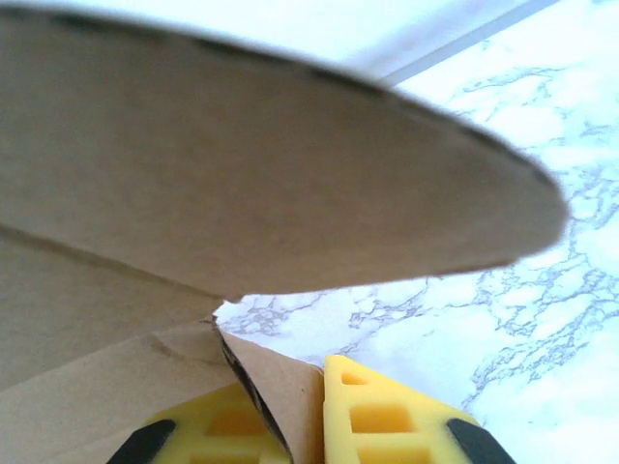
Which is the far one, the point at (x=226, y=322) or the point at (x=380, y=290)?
the point at (x=226, y=322)
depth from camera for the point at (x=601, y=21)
29.7 cm
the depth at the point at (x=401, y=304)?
26.9 cm
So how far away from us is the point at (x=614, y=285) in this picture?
22.1 cm
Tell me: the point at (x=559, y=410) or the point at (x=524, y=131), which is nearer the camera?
the point at (x=559, y=410)
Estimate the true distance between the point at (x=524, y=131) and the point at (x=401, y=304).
16.1 cm
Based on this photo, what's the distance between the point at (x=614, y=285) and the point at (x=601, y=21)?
21.7 cm
